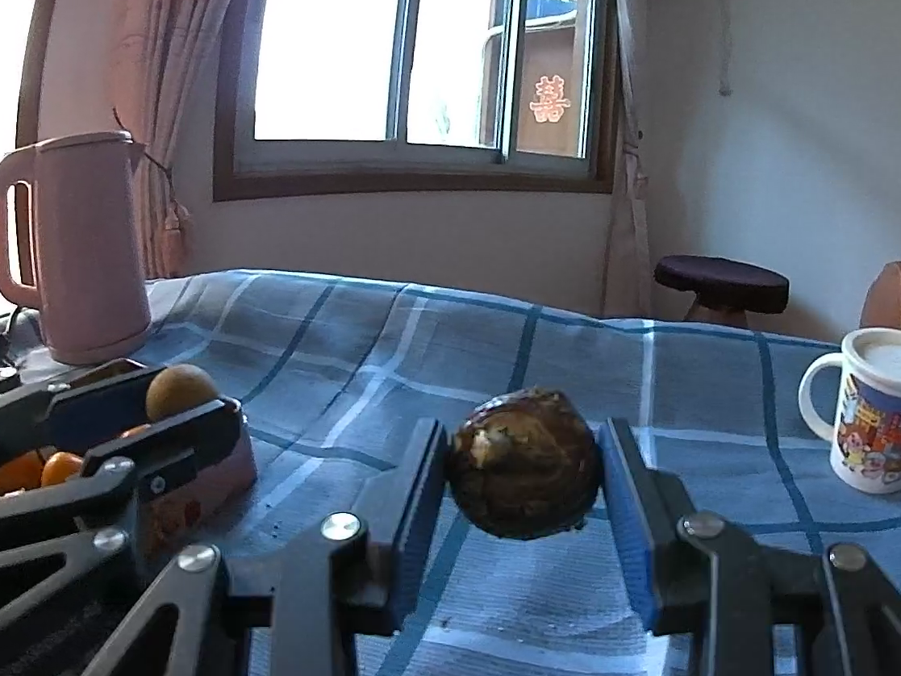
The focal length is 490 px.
**In a horizontally flipped copy of this photo, is the dark brown wrinkled fruit at column 522, row 465 to the left or right of the cartoon mug?**
right

**Split the photo with one vertical cut so the pink kettle and the dark brown wrinkled fruit at column 522, row 465 land in different parts: is the dark brown wrinkled fruit at column 522, row 465 in the right or left part?**
right

**Project the centers of the pink kettle and the cartoon mug onto the image's horizontal axis. Which end of the resulting interval, left or right, comes from the pink kettle?**
left

